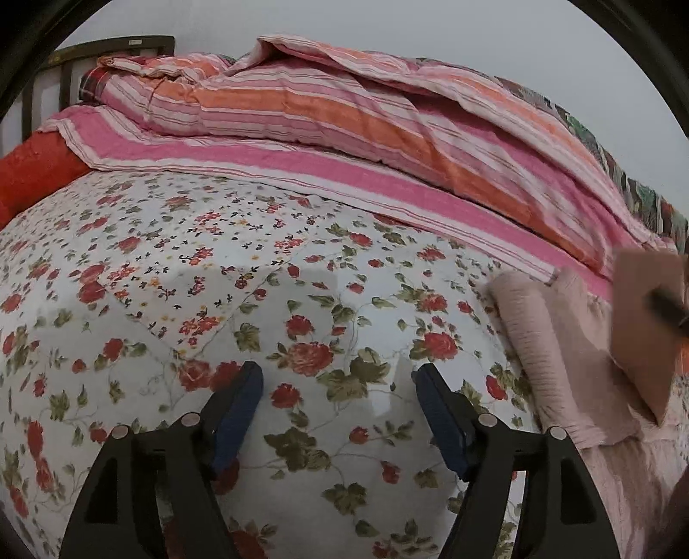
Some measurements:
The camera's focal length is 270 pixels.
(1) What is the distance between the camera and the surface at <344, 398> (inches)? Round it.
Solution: 4 in.
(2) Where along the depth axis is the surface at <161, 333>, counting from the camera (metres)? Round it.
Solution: 0.11 m.
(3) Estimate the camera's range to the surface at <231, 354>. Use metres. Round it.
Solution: 0.11 m.
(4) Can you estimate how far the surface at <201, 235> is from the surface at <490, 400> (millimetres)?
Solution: 215 mm.
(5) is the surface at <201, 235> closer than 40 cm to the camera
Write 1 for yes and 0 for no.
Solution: 1
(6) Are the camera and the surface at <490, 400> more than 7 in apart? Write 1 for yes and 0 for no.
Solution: 0
